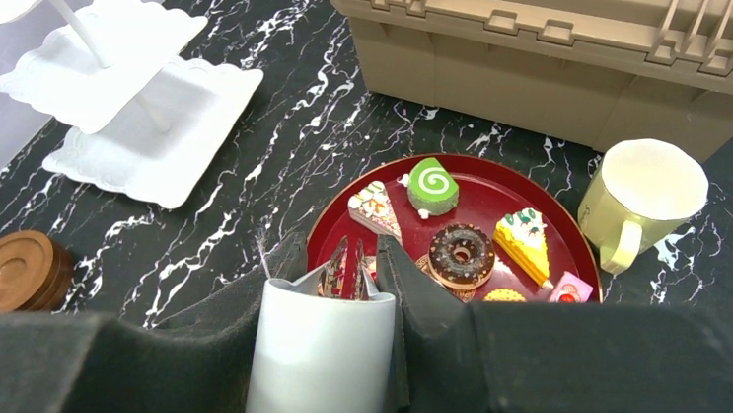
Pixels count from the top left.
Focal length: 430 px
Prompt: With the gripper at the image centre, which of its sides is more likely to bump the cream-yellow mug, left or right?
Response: right

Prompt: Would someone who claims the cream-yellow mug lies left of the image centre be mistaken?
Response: yes

